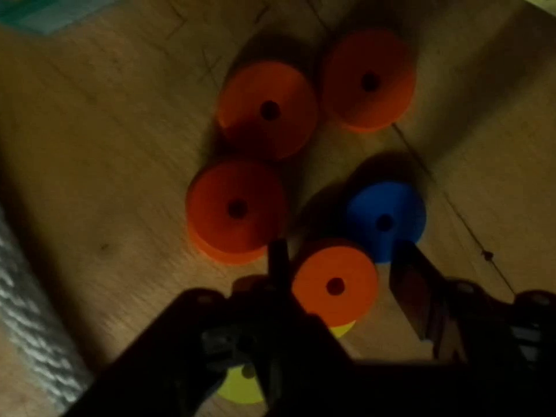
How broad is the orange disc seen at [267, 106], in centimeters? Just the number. 3.5
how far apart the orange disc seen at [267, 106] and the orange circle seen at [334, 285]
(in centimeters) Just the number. 7.3
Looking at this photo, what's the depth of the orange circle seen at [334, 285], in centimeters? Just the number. 16.6
